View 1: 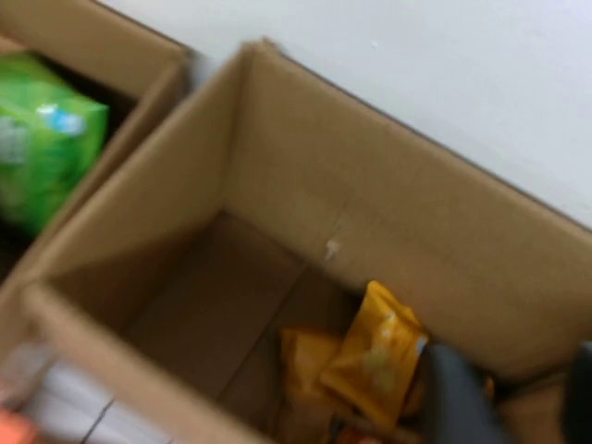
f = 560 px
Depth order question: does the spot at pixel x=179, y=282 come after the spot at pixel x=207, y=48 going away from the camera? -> Yes.
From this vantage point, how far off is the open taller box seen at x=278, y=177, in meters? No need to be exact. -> 0.38 m, roughly.
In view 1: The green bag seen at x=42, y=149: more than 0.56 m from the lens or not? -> No.
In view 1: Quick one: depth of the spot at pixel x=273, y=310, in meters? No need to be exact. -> Maybe 0.43 m.
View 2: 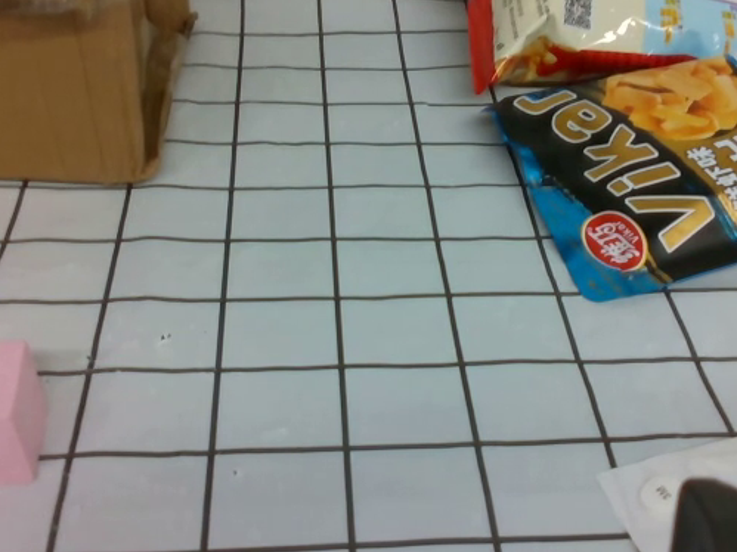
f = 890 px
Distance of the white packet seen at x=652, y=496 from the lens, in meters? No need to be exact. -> Estimated at 0.33 m.
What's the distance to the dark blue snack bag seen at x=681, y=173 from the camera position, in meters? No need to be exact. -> It's 0.43 m away.
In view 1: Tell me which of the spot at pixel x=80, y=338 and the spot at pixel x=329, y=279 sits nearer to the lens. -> That's the spot at pixel x=80, y=338.
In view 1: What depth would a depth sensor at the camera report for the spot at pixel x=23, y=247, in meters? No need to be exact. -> Maybe 0.41 m.
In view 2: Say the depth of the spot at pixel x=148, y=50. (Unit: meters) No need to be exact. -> Looks like 0.49 m.
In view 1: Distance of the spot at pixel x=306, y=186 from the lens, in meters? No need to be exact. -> Around 0.37 m.
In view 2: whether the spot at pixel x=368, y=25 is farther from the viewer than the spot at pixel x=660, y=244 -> Yes.
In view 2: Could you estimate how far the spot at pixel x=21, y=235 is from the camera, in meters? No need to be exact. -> Close to 0.41 m.
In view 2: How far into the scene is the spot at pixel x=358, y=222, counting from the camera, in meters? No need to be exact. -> Looks like 0.44 m.
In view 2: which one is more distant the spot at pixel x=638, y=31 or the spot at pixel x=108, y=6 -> Farther: the spot at pixel x=638, y=31
